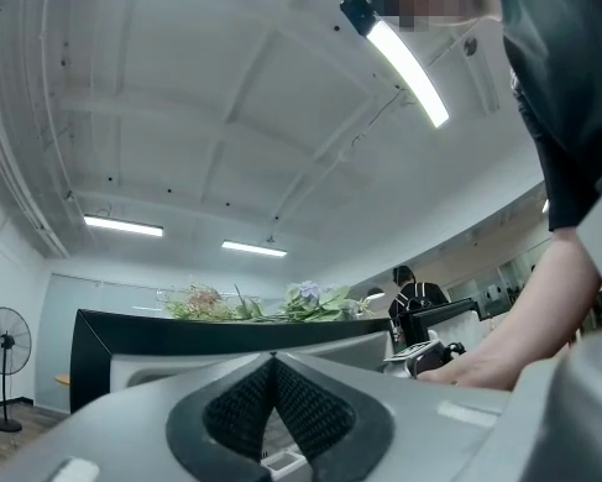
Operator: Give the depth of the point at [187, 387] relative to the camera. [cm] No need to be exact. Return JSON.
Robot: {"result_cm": 5}
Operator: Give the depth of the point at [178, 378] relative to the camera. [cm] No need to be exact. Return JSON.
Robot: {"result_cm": 6}
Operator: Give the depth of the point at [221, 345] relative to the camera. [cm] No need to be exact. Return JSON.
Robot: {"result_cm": 10}
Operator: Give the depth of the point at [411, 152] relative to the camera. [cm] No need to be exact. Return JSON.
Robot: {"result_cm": 301}
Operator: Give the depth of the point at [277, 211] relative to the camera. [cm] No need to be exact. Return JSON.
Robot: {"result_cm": 407}
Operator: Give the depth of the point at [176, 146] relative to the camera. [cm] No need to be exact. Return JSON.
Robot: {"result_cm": 237}
